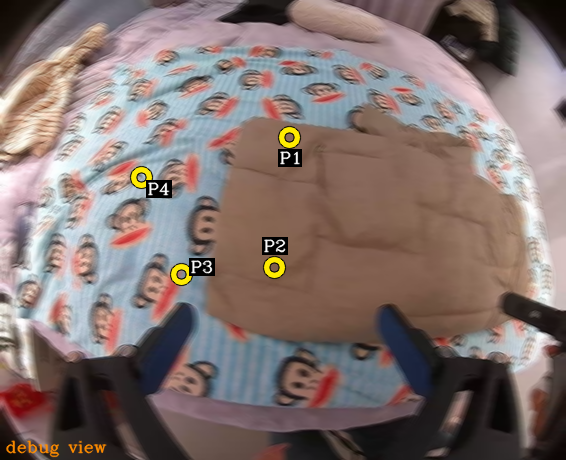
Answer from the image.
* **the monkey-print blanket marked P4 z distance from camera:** 29.4 centimeters
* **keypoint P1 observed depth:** 24.7 centimeters
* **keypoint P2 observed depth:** 20.9 centimeters
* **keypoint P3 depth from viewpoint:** 25.0 centimeters
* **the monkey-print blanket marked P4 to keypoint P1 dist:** 24.8 centimeters
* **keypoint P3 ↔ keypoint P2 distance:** 12.7 centimeters
